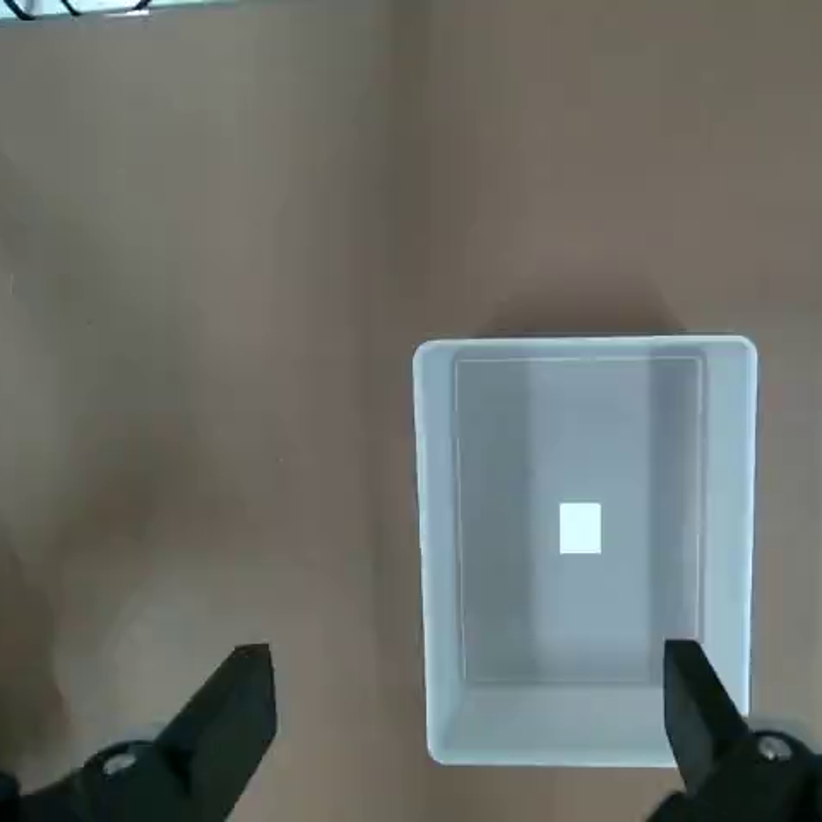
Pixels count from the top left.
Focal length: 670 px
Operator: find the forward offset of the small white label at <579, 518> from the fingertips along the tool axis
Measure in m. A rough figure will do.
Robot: 0.42
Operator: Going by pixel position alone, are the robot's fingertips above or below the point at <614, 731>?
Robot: Above
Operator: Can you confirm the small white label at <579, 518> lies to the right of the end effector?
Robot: Yes
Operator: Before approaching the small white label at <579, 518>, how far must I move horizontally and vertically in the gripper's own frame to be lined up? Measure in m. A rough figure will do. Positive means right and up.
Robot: (0.07, -0.08)
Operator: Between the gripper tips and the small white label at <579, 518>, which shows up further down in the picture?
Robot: The gripper tips
